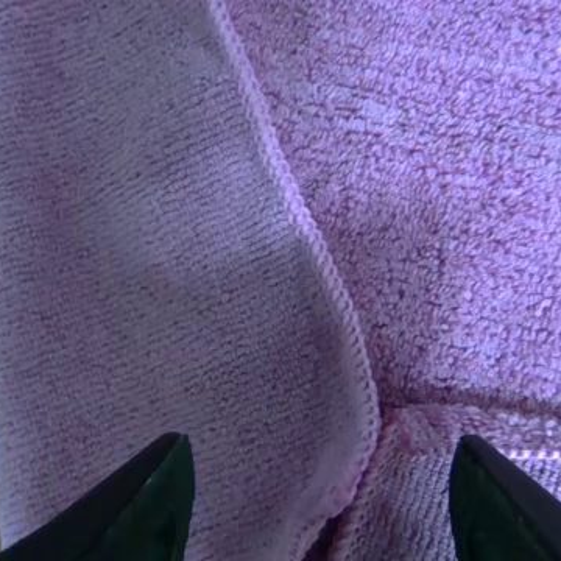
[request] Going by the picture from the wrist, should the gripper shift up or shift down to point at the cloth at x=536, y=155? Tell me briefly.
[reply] Direction: up.
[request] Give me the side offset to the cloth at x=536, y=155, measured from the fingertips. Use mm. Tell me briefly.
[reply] About 49mm right, I think.
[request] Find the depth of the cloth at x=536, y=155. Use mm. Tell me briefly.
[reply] The camera is 110mm from the cloth at x=536, y=155.
